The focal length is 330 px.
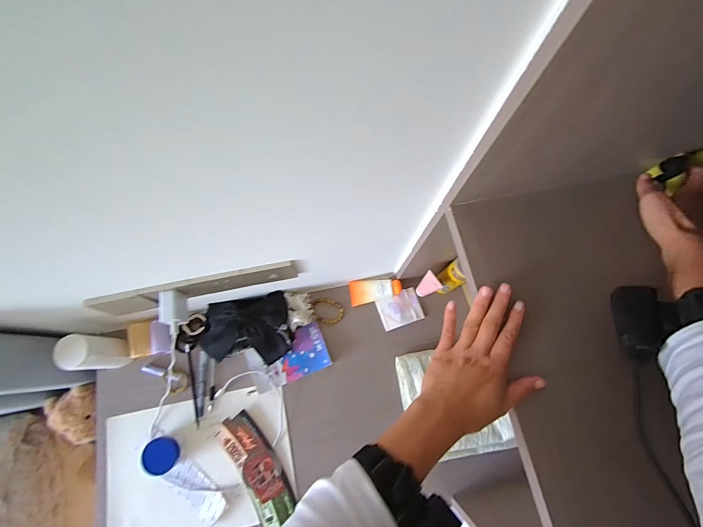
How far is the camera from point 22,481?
74.1 centimetres

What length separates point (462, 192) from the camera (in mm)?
381

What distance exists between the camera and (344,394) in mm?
731

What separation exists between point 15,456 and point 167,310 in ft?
1.95

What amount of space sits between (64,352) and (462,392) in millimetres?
682

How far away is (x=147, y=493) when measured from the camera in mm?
647

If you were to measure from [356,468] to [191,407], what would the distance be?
0.55 metres

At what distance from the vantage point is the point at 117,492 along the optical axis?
0.64 meters

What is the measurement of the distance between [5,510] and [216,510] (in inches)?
18.33

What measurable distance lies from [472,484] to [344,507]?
21.46 inches

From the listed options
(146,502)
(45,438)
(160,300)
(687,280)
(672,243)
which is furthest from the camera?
(45,438)

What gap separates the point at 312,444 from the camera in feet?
2.28

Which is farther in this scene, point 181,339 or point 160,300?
point 181,339

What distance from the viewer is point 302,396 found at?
2.338 feet

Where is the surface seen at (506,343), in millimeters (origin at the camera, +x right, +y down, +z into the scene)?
(164, 85, 354)

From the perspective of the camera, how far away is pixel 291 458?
681 millimetres

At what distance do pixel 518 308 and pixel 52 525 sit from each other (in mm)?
1141

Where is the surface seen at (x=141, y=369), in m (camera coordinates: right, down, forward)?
(-0.439, 0.221, 0.697)

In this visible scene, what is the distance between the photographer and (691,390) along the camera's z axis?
0.25 m

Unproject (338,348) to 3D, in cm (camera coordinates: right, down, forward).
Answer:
(-2.8, 19.0, 74.9)

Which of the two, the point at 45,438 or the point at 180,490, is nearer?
the point at 180,490

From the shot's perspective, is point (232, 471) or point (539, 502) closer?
point (539, 502)

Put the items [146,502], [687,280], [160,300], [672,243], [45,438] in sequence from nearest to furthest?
[687,280], [672,243], [160,300], [146,502], [45,438]
